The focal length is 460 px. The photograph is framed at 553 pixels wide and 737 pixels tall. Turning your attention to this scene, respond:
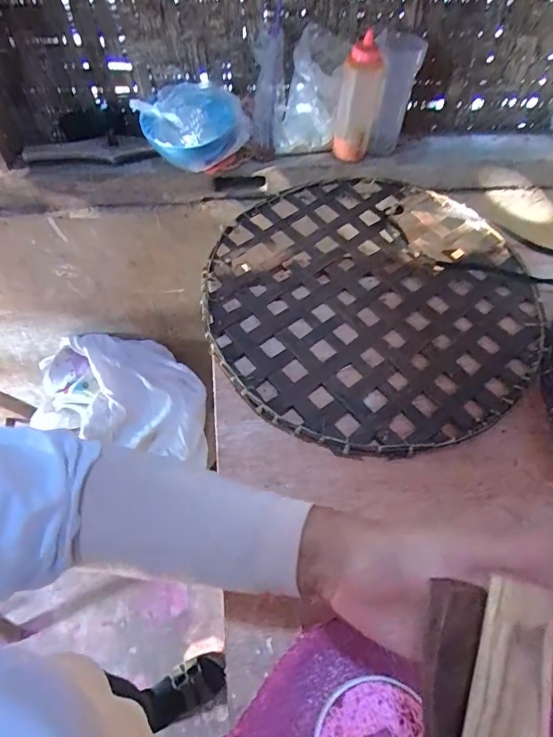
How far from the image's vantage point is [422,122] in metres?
0.88

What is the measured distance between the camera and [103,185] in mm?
827

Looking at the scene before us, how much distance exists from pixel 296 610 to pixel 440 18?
34.65 inches

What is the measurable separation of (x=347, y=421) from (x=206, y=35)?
0.70m

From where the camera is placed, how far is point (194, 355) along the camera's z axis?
47.68 inches

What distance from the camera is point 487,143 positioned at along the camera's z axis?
2.825ft

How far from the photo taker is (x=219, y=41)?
0.76 m

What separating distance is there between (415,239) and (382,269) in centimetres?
6.2

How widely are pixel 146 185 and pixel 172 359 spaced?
46.1cm

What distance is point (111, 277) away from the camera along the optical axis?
1.01 meters

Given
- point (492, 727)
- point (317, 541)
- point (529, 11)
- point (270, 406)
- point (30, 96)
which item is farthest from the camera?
point (30, 96)

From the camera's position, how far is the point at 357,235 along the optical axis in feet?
1.91

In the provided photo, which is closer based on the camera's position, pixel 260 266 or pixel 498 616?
pixel 498 616

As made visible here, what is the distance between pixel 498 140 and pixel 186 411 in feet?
2.87

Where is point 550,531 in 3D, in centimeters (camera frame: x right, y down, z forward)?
(23.7, 14.1, 39.4)

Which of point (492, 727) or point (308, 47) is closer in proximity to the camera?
point (492, 727)

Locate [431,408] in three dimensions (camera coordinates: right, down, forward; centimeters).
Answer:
(15.6, 4.0, 45.7)

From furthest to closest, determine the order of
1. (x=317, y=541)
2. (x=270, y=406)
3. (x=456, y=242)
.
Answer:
(x=456, y=242) > (x=270, y=406) > (x=317, y=541)

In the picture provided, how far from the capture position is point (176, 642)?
1164 millimetres

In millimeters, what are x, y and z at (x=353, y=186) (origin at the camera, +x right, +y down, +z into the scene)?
(104, -246, 616)

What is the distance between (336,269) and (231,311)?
14.3cm

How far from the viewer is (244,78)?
0.81 metres

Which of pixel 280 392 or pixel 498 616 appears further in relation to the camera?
pixel 280 392
